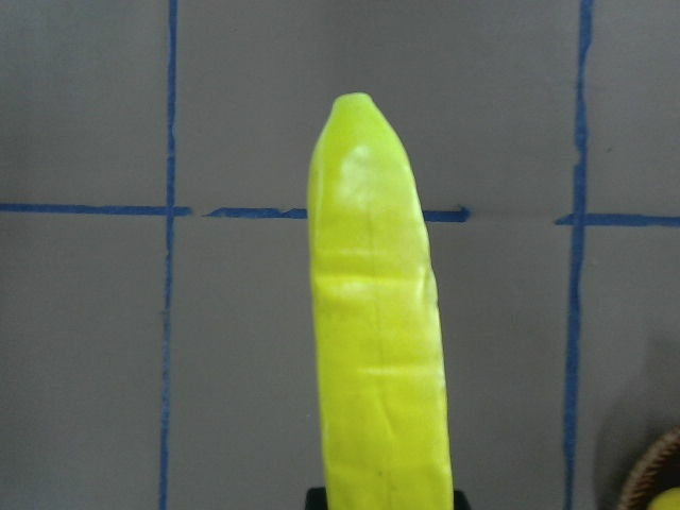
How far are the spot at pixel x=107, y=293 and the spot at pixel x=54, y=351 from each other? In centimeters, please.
10.4 cm

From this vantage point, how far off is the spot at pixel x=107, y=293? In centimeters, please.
55.0 cm

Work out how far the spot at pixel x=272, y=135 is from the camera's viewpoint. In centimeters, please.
48.8 cm

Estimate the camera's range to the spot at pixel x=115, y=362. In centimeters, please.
54.8 cm

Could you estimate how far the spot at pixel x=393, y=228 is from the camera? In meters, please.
0.123 m

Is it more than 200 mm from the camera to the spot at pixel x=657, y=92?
Yes

